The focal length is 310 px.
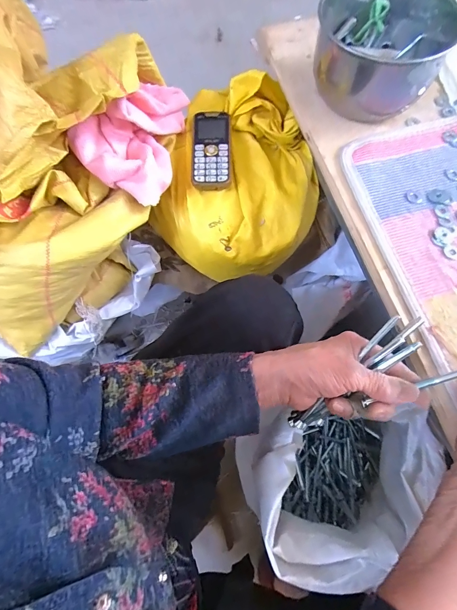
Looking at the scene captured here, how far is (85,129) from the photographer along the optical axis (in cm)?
41.9

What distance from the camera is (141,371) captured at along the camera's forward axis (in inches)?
12.59

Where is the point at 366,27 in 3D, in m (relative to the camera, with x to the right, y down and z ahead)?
(0.197, -0.395, 0.414)

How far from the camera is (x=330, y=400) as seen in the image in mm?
278

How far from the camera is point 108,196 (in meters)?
0.437

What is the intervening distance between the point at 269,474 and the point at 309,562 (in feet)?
0.369

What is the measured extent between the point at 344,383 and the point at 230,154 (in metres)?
0.367

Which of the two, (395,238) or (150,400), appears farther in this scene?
(395,238)

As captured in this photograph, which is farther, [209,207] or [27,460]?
[209,207]

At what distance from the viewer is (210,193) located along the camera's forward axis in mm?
457

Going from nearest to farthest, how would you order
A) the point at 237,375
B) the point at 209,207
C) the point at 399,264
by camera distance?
1. the point at 237,375
2. the point at 399,264
3. the point at 209,207

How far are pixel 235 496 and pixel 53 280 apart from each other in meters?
0.617

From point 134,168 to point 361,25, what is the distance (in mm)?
386

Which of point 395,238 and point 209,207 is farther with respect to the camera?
point 209,207

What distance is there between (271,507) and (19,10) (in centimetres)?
84.1

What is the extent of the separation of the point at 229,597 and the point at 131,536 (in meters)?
0.195

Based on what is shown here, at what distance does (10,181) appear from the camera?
0.367m

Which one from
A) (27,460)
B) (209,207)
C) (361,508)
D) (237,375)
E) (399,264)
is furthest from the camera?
(361,508)

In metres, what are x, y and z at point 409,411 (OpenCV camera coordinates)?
(0.264, 0.154, 0.431)

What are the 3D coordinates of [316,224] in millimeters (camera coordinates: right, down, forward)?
(157, -142, 528)

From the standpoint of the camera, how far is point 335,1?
1.236ft

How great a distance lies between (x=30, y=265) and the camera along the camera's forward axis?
15.61 inches

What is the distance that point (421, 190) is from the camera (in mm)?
361
